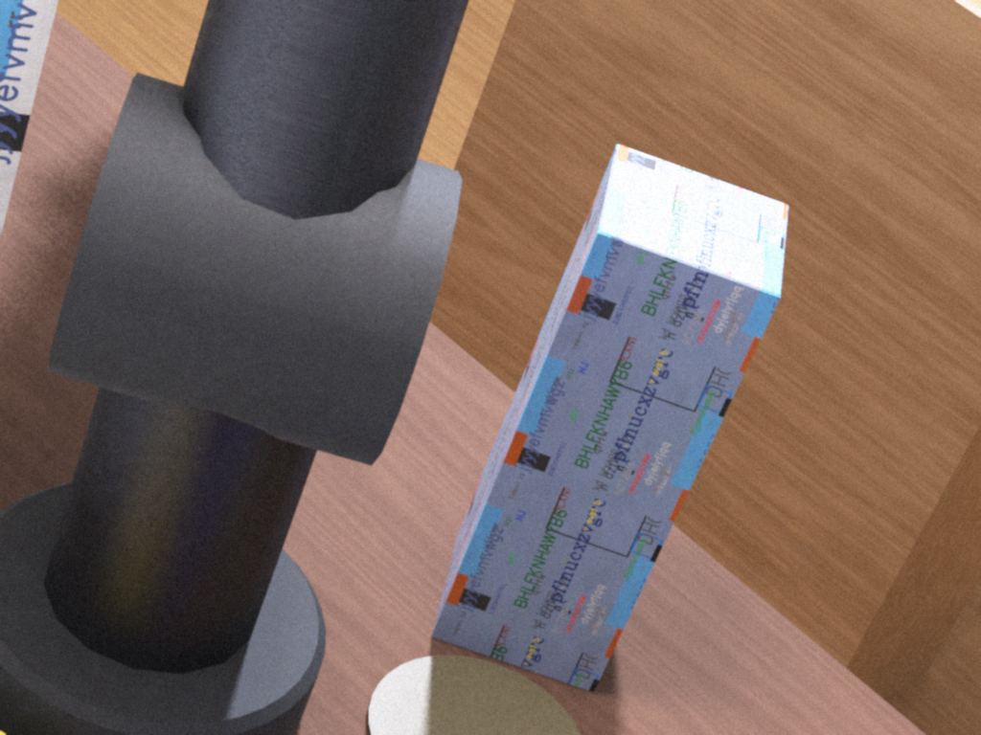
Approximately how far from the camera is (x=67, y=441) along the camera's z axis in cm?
104.8

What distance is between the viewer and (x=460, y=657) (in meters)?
1.013

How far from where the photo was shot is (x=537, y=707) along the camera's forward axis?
1.004 m

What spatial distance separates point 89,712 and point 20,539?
0.087 m

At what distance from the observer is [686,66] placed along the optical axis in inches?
84.69

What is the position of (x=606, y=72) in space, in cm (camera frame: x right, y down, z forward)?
(10.2, -25.9, 220.9)

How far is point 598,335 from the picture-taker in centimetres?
93.0

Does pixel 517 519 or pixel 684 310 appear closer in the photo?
pixel 684 310

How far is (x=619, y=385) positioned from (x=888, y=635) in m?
1.373

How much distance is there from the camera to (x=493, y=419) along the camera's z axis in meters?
1.153

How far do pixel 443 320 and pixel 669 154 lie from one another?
0.339 metres

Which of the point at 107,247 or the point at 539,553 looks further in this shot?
the point at 539,553

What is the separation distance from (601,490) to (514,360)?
4.621 ft

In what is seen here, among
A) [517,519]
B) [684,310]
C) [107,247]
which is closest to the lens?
[107,247]

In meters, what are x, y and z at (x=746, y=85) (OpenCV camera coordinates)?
(0.215, -0.237, 2.116)

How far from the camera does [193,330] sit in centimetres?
80.5

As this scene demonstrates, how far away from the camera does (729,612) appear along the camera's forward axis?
1.095 meters

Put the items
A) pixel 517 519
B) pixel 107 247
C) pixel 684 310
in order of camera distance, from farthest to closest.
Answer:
pixel 517 519 → pixel 684 310 → pixel 107 247

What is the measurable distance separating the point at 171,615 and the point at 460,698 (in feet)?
0.490

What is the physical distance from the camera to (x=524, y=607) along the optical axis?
3.302 ft

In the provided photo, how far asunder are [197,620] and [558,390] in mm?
161

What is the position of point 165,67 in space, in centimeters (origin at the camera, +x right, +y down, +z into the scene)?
(-37.3, -34.5, 289.3)

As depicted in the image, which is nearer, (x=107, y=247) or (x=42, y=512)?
(x=107, y=247)
